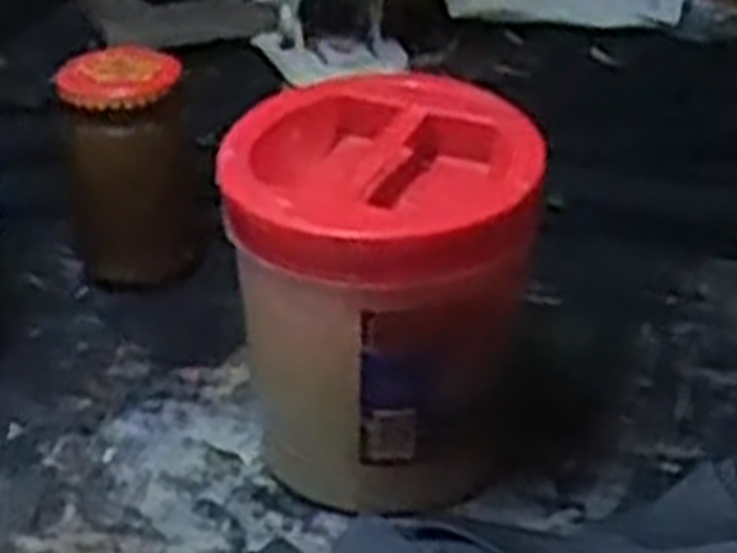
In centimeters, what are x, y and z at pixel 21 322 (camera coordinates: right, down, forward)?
(-16.6, 2.2, 70.0)

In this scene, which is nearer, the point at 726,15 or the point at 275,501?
the point at 275,501

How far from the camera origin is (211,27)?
3.243ft

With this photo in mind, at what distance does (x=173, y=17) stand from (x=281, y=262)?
52.7cm

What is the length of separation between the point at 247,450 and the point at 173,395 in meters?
0.06

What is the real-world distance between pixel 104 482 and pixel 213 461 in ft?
0.15

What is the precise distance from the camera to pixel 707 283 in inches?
28.45

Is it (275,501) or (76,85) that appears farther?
(76,85)

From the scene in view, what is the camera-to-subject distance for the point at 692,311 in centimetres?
69.9

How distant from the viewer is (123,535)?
57.3 cm

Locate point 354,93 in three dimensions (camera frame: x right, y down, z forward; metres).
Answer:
(-0.006, -0.073, 0.584)

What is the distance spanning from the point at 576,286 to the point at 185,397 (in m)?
0.20

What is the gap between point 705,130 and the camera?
0.83m

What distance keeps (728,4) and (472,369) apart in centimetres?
51.9

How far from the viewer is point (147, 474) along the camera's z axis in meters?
0.60

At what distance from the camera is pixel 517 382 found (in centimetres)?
61.7

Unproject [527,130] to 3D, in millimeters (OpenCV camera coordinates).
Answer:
(60, -55, 555)

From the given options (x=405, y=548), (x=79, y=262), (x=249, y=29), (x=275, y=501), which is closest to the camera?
(x=405, y=548)

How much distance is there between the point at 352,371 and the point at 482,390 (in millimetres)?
74

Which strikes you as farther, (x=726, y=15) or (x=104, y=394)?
(x=726, y=15)

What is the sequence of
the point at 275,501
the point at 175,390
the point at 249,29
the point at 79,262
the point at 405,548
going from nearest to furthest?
the point at 405,548
the point at 275,501
the point at 175,390
the point at 79,262
the point at 249,29

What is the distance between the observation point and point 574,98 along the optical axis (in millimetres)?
879

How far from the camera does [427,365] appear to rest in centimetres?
57.4
